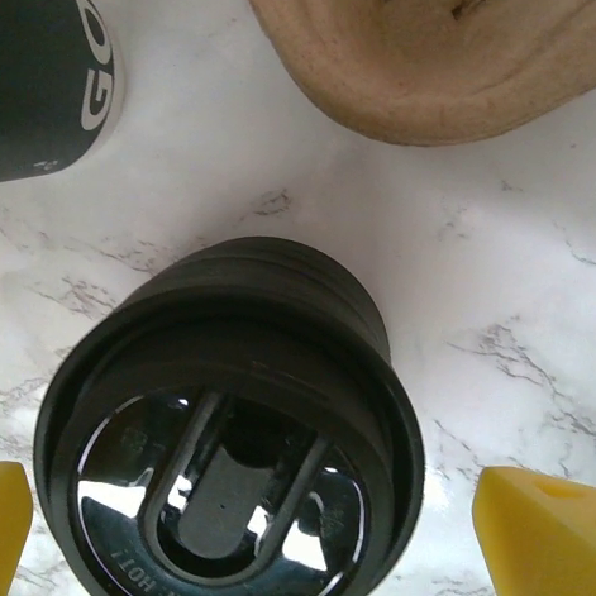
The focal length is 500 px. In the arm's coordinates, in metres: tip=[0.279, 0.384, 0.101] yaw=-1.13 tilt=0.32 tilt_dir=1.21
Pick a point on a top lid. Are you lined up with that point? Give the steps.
Top lid: pixel (136, 451)
Where the gripper would land: (257, 475)
Gap right in the picture ≈ -0.024 m
Gap up in the picture ≈ 0.003 m
Picture right, in the arm's axes = (cos(yaw), sin(yaw)) = (cos(-1.13), sin(-1.13)) = (0.427, -0.904)
Picture up, in the arm's axes = (-sin(yaw), cos(yaw)) = (0.904, 0.427)
Move = gap right × picture right + gap up × picture up = -0.024 × (0.427, -0.904) + 0.003 × (0.904, 0.427) = (-0.008, 0.023) m
Goal = tip + move = (0.279, 0.384) + (-0.008, 0.023) = (0.271, 0.407) m
Length of the move = √((-0.008)² + 0.023²) = 0.024 m
Lined up (within 0.02 m)? 0.024 ≥ 0.02, so no
